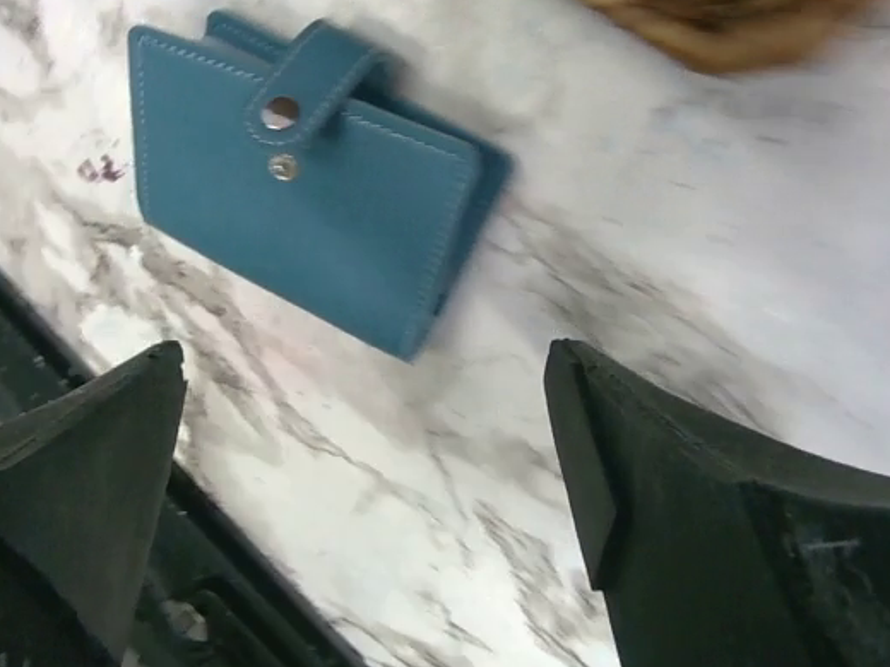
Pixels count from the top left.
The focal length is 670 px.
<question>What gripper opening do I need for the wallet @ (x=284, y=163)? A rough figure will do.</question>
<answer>It's about 4 in across.</answer>
